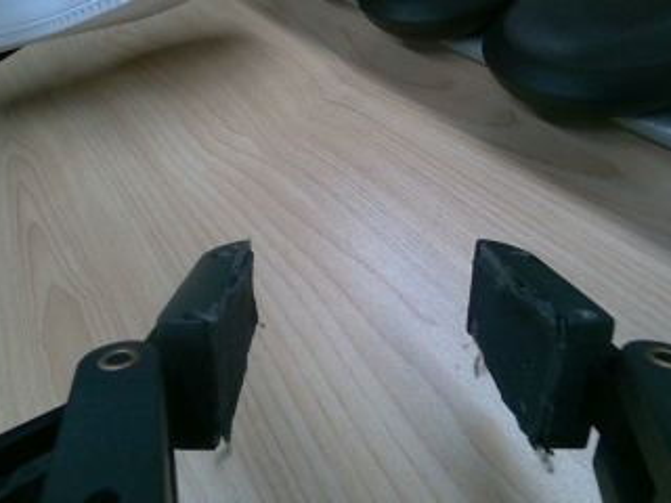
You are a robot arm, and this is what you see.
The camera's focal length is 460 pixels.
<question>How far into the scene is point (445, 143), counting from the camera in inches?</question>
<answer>8.4 inches</answer>
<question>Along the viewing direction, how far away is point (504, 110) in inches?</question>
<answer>8.4 inches</answer>
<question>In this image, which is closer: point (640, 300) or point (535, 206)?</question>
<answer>Point (640, 300)</answer>
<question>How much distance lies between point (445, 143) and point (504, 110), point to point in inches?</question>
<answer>1.3 inches</answer>
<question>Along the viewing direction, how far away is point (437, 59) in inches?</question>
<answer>9.7 inches</answer>
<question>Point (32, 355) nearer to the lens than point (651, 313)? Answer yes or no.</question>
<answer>No</answer>
